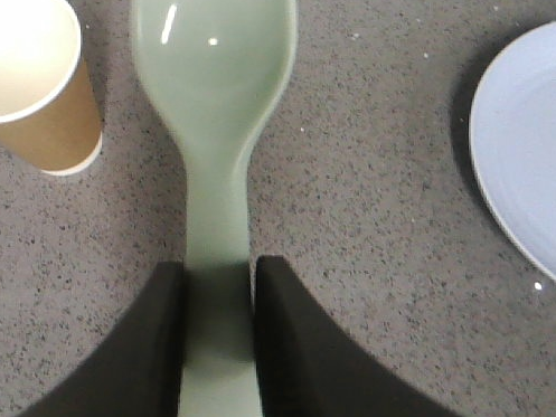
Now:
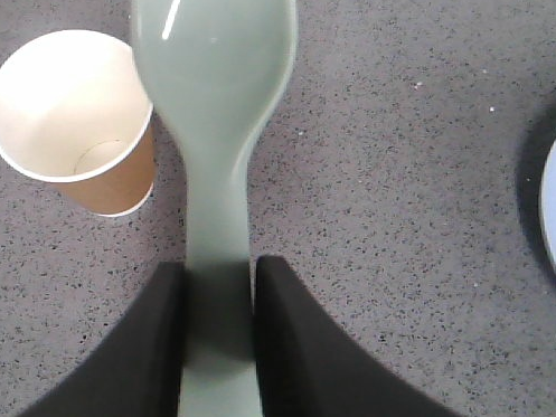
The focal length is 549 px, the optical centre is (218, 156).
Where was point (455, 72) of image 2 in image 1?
[390, 22]
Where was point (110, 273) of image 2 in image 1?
[62, 228]
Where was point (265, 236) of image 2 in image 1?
hidden
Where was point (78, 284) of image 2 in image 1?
[32, 241]
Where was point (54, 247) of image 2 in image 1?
[6, 207]
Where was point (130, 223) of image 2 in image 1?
[80, 180]
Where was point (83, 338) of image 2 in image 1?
[37, 289]
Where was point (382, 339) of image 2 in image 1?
[324, 273]
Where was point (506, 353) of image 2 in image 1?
[442, 280]
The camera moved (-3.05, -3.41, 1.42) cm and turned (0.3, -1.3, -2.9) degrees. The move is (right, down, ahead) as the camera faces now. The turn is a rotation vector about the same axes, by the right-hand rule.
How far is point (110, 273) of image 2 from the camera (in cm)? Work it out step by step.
Same point in image 1: (62, 228)
Lens distortion: small
Corrected for the turn = (62, 228) rotated by (-0.3, 1.3, 2.9) degrees = (72, 223)
Parallax in y = 223 − 273 = -50 px
Pixels from centre = 223 − 156 = 67 px
Depth = (focal length × move down − pixels from centre × move ahead) ÷ parallax = (549 × (-3.41) − 67 × 1.42) ÷ (-50) = (-1872.09 − 95.14) ÷ (-50) = -1967.23 ÷ (-50) = 39.3 cm
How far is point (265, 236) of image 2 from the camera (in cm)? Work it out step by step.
Same point in image 1: hidden, so can't triangulate
Depth by eye ≈ 39.6 cm
